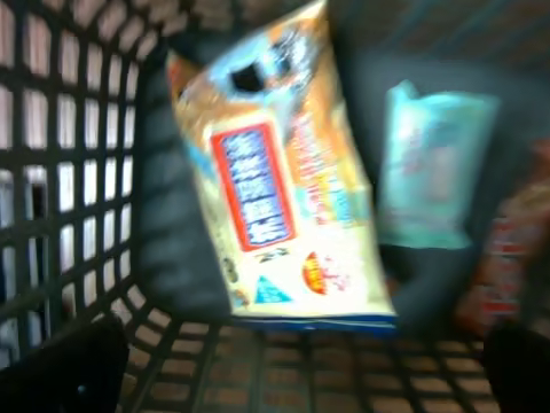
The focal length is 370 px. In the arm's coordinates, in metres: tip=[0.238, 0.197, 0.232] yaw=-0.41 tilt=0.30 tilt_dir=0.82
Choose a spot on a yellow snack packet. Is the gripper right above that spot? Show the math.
Yellow snack packet: at (276, 182)
Where the gripper would land: (277, 216)
Offset right in the picture: about 0.000 m
Offset up in the picture: about 0.023 m
Picture right, in the arm's axes = (cos(yaw), sin(yaw)) = (cos(-0.41), sin(-0.41)) = (0.917, -0.399)
Picture up, in the arm's axes = (-sin(yaw), cos(yaw)) = (0.399, 0.917)
Move = offset right * picture right + offset up * picture up = 0.000 * (0.917, -0.399) + 0.023 * (0.399, 0.917) = (0.009, 0.021) m
New position = tip + move = (0.238, 0.197) + (0.009, 0.021) = (0.247, 0.218) m
Length of the move = sqrt(0.009^2 + 0.021^2) = 0.023 m
Lined up (within 0.02 m)? 0.023 >= 0.02, so no
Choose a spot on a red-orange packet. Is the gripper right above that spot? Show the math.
Red-orange packet: at (524, 248)
Where the gripper would land: (277, 216)
Offset right in the picture: about 0.211 m
Offset up in the picture: about -0.036 m
Picture right, in the arm's axes = (cos(yaw), sin(yaw)) = (cos(-0.41), sin(-0.41)) = (0.917, -0.399)
Picture up, in the arm's axes = (-sin(yaw), cos(yaw)) = (0.399, 0.917)
Move = offset right * picture right + offset up * picture up = 0.211 * (0.917, -0.399) + (-0.036) * (0.399, 0.917) = (0.179, -0.117) m
New position = tip + move = (0.238, 0.197) + (0.179, -0.117) = (0.417, 0.080) m
Length of the move = sqrt(0.179^2 + (-0.117)^2) = 0.214 m
Lined up (within 0.02 m)? 0.214 >= 0.02, so no
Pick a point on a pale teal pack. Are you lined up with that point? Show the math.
Pale teal pack: at (432, 172)
Where the gripper would land: (277, 216)
Offset right in the picture: about 0.121 m
Offset up in the picture: about 0.028 m
Picture right, in the arm's axes = (cos(yaw), sin(yaw)) = (cos(-0.41), sin(-0.41)) = (0.917, -0.399)
Picture up, in the arm's axes = (-sin(yaw), cos(yaw)) = (0.399, 0.917)
Move = offset right * picture right + offset up * picture up = 0.121 * (0.917, -0.399) + 0.028 * (0.399, 0.917) = (0.122, -0.023) m
New position = tip + move = (0.238, 0.197) + (0.122, -0.023) = (0.360, 0.174) m
Length of the move = sqrt(0.122^2 + (-0.023)^2) = 0.124 m
Lined up (within 0.02 m)? 0.124 >= 0.02, so no
